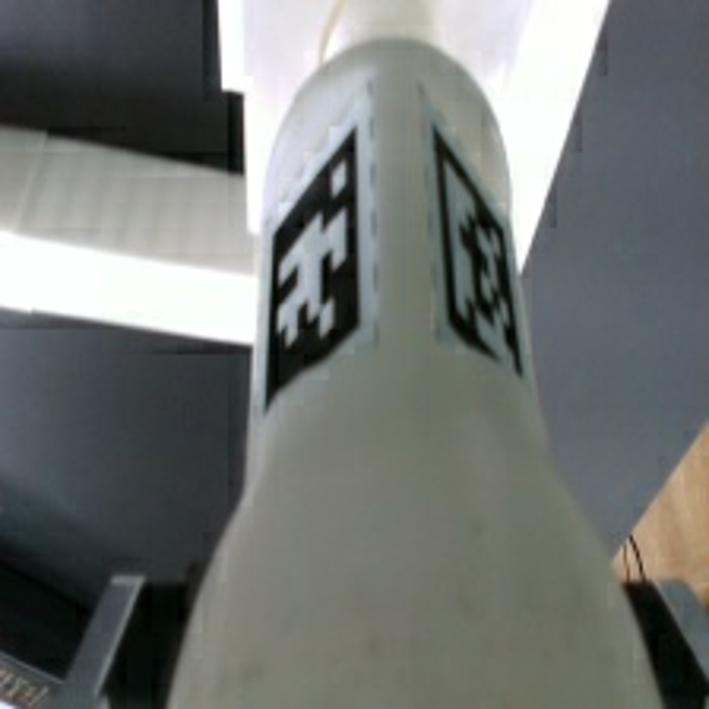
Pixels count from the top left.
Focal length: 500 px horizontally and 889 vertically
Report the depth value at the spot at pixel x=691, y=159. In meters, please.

The camera is 0.193 m from the spot at pixel x=691, y=159.

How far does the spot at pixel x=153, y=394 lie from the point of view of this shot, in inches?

Close to 9.9 in.

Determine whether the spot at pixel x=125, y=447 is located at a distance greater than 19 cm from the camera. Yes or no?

Yes.

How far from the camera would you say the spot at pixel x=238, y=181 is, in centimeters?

About 19.1 cm.

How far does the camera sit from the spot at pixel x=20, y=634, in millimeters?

Estimated at 323 mm.

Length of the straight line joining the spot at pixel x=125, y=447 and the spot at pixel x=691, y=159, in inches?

Estimated: 10.8 in.

